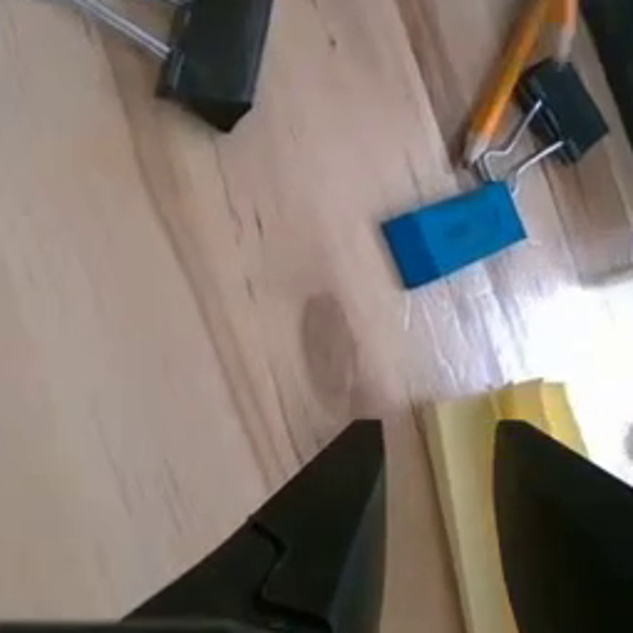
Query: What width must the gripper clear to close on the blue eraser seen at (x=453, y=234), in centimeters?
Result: 2.0 centimeters.
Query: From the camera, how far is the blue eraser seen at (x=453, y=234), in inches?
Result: 8.7 inches.
